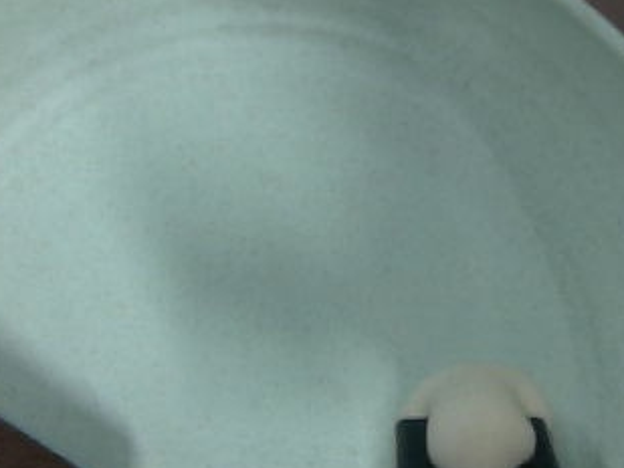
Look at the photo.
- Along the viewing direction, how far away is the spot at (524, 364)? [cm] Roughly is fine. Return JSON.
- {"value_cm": 19}
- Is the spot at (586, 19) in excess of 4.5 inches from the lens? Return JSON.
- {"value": true}
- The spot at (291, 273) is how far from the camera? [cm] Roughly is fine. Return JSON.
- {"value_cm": 19}
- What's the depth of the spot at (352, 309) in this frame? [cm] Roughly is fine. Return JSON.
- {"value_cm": 19}
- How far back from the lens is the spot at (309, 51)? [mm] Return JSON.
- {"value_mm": 186}
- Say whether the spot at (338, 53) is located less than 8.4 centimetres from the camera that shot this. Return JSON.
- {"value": false}
